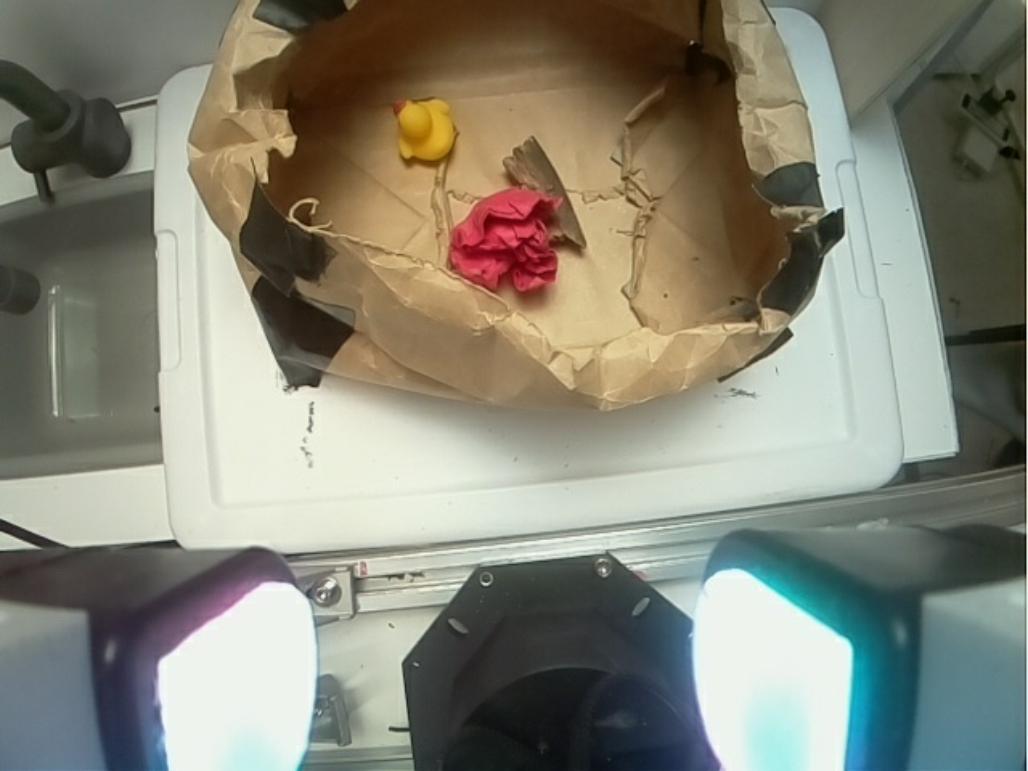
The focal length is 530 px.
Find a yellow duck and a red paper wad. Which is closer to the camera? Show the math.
Yellow duck: at (423, 130), depth ≈ 28.5 cm
Red paper wad: at (506, 240), depth ≈ 25.5 cm
Depths: 25.5 < 28.5
Closer to the camera: red paper wad
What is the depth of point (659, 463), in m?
0.287
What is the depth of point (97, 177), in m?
0.314
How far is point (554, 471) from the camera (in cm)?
28.9
